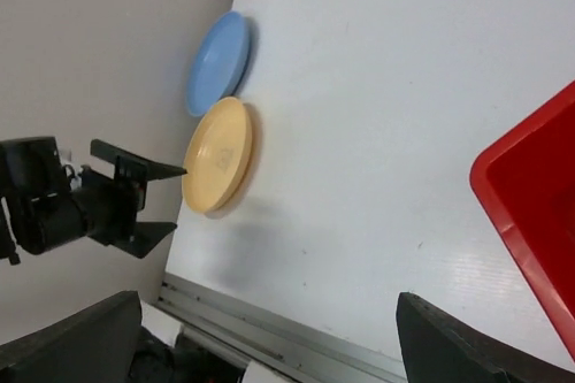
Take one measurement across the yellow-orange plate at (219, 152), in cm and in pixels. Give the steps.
Real size ≈ 19.9 cm
Opposite edges: (199, 212), (237, 99)
Size in pixels = √((237 - 199)² + (212 - 99)²) = 119 px
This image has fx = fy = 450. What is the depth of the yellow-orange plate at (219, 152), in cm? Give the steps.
Depth = focal length · real size / size in pixels = 450 · 19.9 / 119 = 75.3 cm
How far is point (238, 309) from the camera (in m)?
0.642
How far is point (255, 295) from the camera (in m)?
0.612
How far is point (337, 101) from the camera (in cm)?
56.1
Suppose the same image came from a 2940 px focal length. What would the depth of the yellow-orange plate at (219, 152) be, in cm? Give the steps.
Depth = focal length · real size / size in pixels = 2940 · 19.9 / 119 = 491.6 cm
